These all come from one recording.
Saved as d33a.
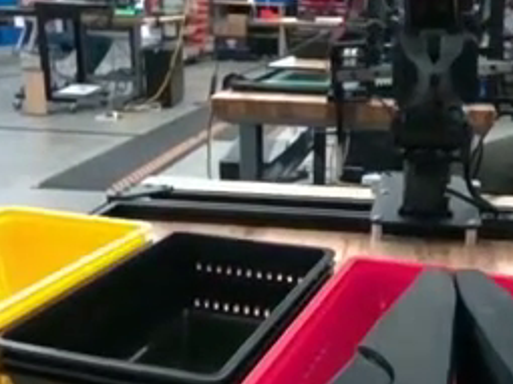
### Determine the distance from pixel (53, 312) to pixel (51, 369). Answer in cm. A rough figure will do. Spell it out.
Five centimetres

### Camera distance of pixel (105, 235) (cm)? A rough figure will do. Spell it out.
Forty-four centimetres

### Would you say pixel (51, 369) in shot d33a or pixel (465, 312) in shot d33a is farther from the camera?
Pixel (51, 369) in shot d33a

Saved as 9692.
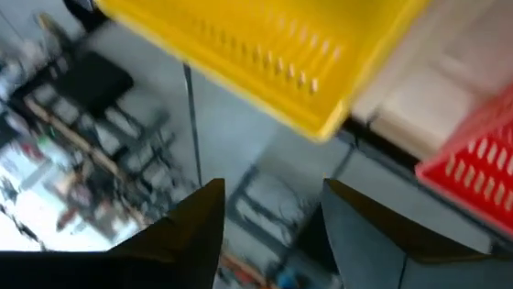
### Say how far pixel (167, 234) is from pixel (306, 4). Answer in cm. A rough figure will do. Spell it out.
Sixteen centimetres

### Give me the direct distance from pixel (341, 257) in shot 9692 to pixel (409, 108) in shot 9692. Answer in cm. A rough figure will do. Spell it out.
Eighteen centimetres

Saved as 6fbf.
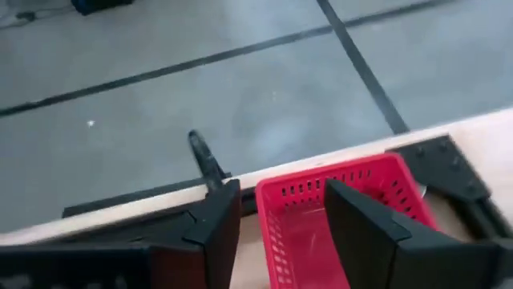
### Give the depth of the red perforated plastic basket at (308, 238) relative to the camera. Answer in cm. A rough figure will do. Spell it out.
Twenty-three centimetres

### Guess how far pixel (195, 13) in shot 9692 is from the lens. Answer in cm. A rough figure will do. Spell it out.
Eighteen centimetres

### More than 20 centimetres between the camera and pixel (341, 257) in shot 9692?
No

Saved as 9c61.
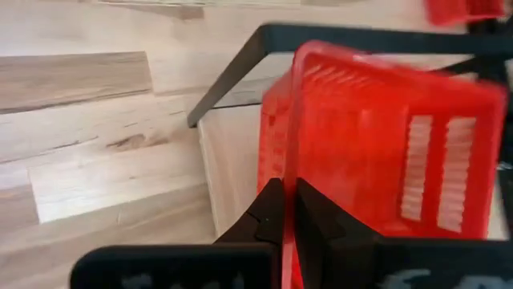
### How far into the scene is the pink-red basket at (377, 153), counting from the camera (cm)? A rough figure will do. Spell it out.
Eighteen centimetres

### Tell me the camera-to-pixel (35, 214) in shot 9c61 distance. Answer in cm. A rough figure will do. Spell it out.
Twenty centimetres

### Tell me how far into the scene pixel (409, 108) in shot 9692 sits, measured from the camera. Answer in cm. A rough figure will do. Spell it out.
Twenty-three centimetres

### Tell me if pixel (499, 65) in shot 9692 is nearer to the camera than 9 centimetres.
No

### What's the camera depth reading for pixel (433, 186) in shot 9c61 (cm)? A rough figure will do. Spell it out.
Seventeen centimetres

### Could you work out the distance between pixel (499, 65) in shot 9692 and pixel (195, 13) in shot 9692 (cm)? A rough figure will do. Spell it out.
Eighteen centimetres

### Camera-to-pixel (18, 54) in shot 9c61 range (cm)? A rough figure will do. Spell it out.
Twenty centimetres

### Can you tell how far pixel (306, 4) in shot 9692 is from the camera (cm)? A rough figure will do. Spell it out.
Seventeen centimetres

